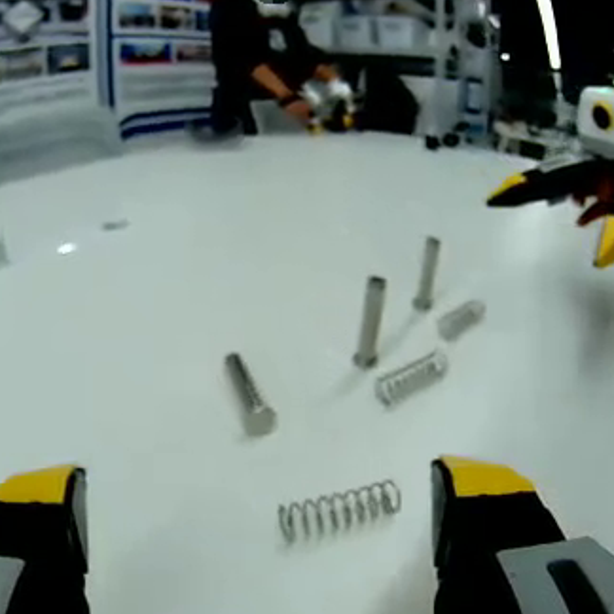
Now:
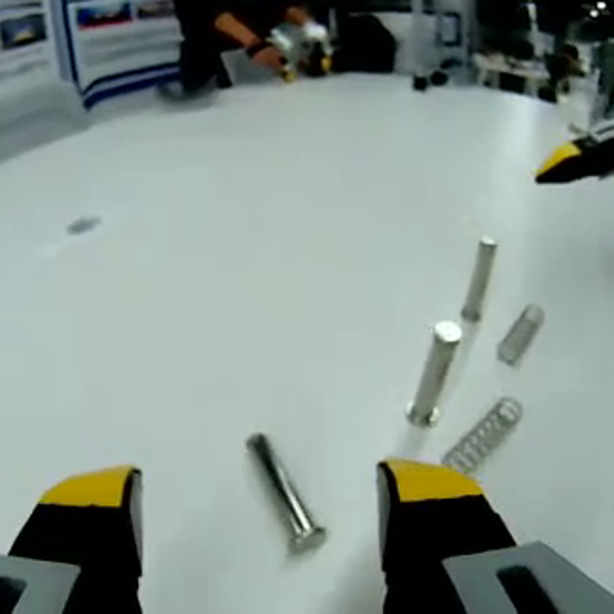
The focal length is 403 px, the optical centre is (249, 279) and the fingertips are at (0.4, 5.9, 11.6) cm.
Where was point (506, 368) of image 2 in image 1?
[444, 342]
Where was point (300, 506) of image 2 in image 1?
[258, 392]
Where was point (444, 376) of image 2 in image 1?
[379, 323]
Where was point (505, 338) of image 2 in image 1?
[444, 317]
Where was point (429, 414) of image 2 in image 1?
[371, 360]
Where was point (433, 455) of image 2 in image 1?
[368, 386]
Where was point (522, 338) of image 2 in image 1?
[461, 321]
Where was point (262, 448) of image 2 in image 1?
[236, 359]
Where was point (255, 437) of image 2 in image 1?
[231, 355]
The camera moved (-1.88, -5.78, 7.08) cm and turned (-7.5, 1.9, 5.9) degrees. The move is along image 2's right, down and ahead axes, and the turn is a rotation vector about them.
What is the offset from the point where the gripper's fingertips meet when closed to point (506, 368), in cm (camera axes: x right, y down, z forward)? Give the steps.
Match in image 1: (444, 342)
Lens distortion: too large to triangulate
Depth by eye ≈ 19.9 cm
Right of the camera ≈ 15.2 cm
Down from the camera ≈ 5.3 cm
From the fingertips = (right, down, depth) - fingertips = (15.2, 5.3, 19.9) - (0.4, 5.9, 11.6) = (14.8, -0.6, 8.3) cm
Between the fingers? no
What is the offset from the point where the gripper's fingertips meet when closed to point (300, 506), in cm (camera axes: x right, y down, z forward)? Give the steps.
Match in image 1: (258, 392)
Lens distortion: too large to triangulate
Depth by eye ≈ 14.2 cm
Right of the camera ≈ 2.0 cm
Down from the camera ≈ 9.1 cm
From the fingertips = (right, down, depth) - fingertips = (2.0, 9.1, 14.2) - (0.4, 5.9, 11.6) = (1.6, 3.2, 2.6) cm
Between the fingers? no
